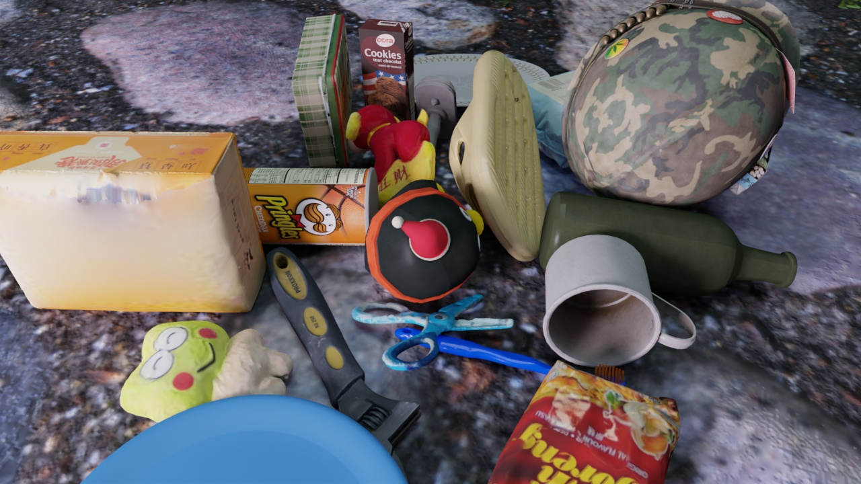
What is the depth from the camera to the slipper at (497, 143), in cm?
62.7
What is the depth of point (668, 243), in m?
0.49
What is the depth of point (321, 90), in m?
0.71
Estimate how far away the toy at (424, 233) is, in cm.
50.8
